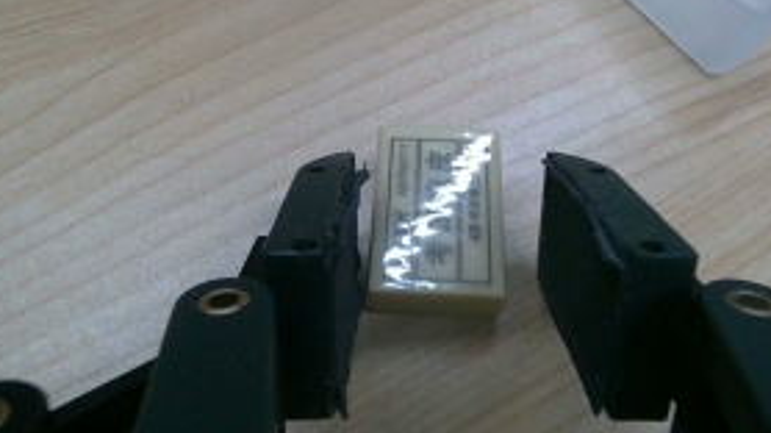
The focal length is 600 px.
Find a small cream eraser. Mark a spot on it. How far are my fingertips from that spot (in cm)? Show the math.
Where the fingertips would meet: at (442, 209), depth ≈ 11.4 cm
Small cream eraser: at (436, 251), depth ≈ 9.5 cm
Forward = object depth − fingertip depth = 9.5 − 11.4 = -1.9 cm
Right of the fingertips ≈ -0.2 cm
Down from the fingertips ≈ 0.5 cm
Distance = √(forward² + right² + down²) = √((-1.9)² + (-0.2)² + 0.5²) = 2.0 cm
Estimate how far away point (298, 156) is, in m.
0.123
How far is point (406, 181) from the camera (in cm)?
9.7
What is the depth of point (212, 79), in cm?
13.2
